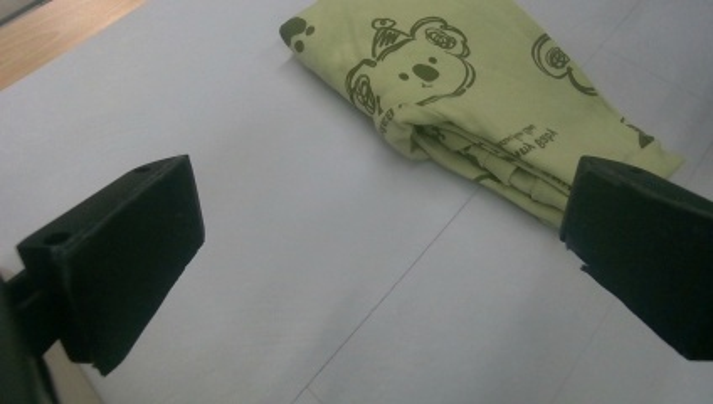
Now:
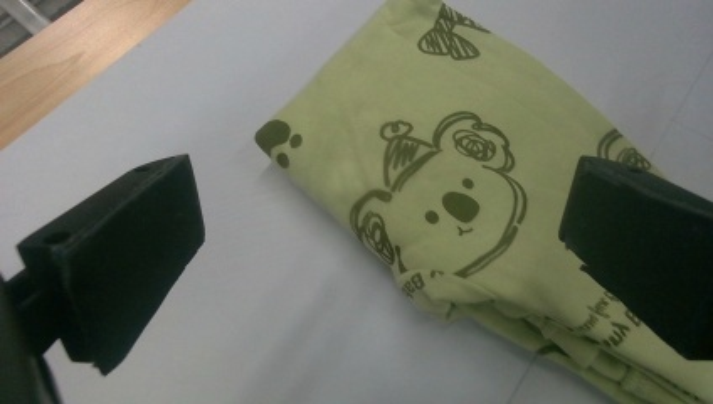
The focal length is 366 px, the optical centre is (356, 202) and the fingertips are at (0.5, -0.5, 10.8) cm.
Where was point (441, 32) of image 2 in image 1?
out of view
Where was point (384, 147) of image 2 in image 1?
[373, 33]
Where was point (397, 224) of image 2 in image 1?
[379, 80]
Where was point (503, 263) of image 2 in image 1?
[452, 101]
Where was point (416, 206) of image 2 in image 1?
[393, 69]
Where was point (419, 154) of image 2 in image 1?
[399, 39]
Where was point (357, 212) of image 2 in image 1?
[351, 77]
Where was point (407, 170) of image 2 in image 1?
[389, 48]
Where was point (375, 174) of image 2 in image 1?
[366, 50]
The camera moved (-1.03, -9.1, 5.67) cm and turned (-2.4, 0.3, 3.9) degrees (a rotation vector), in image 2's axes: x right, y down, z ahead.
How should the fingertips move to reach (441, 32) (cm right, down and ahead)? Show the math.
Same point in image 1: out of view, so can't triangulate
Depth by eye ≈ 19.5 cm
Right of the camera = (x - centre x) × depth / focal length = (441 - 356) × 19.5 / 366 = 4.5 cm
Down from the camera = (y - centre y) × depth / focal length = (32 - 202) × 19.5 / 366 = -9.1 cm
Offset = (right, down, depth) - fingertips = (4.5, -9.1, 19.5) - (0.5, -0.5, 10.8) = (4.0, -8.6, 8.7) cm
Between the fingers? no
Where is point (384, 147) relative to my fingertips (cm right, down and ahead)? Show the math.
Same point in image 1: (373, 33)
Lens distortion: small
Without the rotation = (373, 33) rotated by (2.4, -0.3, -3.9) degrees = (359, 13)
Parallax in y = 13 - 147 = -134 px
Pixels from centre = 13 - 202 = -189 px
Depth = (focal length × move down - pixels from centre × move ahead) / parallax = (366 × (-9.1) - (-189) × 5.67) / (-134) = (-3330.6 - (-1071.63)) / (-134) = -2258.97 / (-134) = 16.9 cm
Right of the camera = (x - centre x) × depth / focal length = (384 - 356) × 16.9 / 366 = 1.3 cm
Down from the camera = (y - centre y) × depth / focal length = (147 - 202) × 16.9 / 366 = -2.5 cm
Offset = (right, down, depth) - fingertips = (1.3, -2.5, 16.9) - (0.5, -0.5, 10.8) = (0.8, -2.0, 6.1) cm
Between the fingers? no
